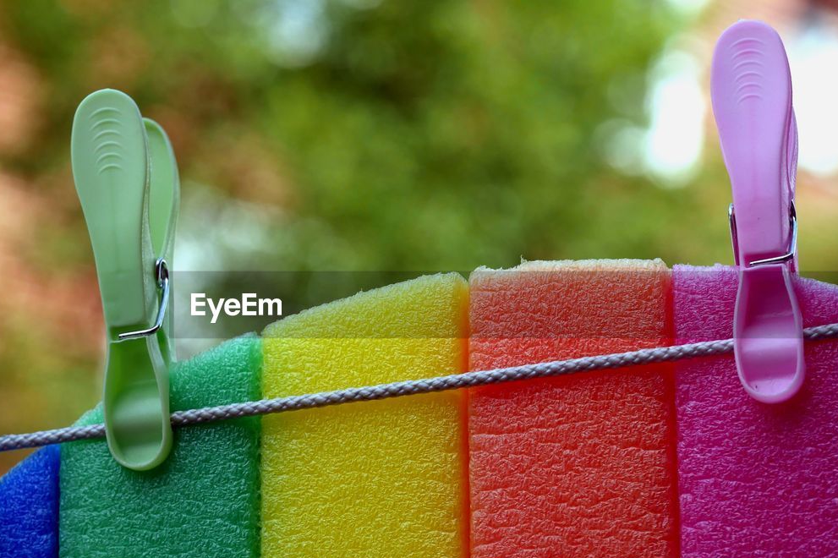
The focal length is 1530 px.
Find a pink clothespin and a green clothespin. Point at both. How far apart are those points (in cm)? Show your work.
Pink clothespin: pixel (760, 206), depth ≈ 27.7 cm
Green clothespin: pixel (130, 265), depth ≈ 30.2 cm
Gap across the image ≈ 11.8 cm
Depth gap = 30.2 - 27.7 = 2.5 cm
Distance = sqrt(gap across the image^2 + depth gap^2) = sqrt(11.8^2 + 2.5^2) = 12.1 cm
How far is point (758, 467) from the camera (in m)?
0.276
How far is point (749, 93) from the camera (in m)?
0.282
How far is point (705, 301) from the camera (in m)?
0.285
